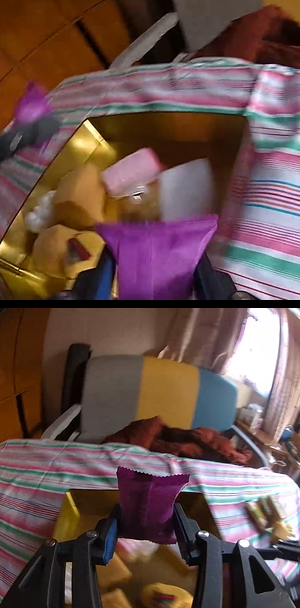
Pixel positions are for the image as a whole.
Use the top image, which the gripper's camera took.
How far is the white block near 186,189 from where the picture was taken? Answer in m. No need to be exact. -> roughly 0.26 meters
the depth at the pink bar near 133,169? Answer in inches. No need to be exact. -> roughly 12 inches
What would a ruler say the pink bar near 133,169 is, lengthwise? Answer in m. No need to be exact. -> roughly 0.07 meters
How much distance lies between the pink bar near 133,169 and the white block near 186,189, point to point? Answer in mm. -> roughly 74 millimeters
